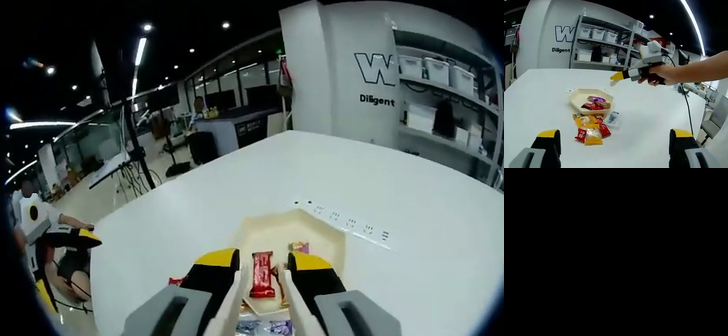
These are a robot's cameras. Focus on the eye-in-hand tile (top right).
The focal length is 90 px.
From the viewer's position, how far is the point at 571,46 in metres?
2.292

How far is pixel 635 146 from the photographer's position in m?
0.244

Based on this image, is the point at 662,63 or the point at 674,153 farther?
the point at 662,63

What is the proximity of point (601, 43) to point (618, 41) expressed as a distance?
78.4 centimetres

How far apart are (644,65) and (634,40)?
133.55 inches

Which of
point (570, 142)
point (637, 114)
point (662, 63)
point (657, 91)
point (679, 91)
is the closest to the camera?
point (570, 142)

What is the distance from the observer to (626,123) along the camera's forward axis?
1.136 ft

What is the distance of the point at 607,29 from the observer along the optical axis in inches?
102.35

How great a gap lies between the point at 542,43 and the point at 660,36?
4.912 meters

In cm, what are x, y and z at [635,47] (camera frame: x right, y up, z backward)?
(66.3, 123.4, -300.4)

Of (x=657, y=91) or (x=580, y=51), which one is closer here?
(x=657, y=91)

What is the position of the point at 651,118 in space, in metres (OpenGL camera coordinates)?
(0.171, -0.164, -0.413)

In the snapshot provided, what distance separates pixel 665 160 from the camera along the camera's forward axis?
0.187 m

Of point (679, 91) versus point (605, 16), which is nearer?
point (679, 91)

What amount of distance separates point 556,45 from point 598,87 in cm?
231.7

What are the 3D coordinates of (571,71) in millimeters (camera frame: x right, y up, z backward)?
(-459, 129, -894)

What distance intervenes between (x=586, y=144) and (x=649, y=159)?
0.634 ft

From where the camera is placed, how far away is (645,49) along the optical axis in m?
0.293

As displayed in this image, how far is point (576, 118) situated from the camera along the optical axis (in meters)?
0.301

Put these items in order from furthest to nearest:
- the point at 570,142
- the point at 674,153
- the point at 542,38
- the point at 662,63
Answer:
1. the point at 542,38
2. the point at 662,63
3. the point at 570,142
4. the point at 674,153

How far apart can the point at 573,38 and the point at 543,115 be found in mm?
2598

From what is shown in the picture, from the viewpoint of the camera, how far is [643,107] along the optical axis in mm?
499

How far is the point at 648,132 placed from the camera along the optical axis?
312mm
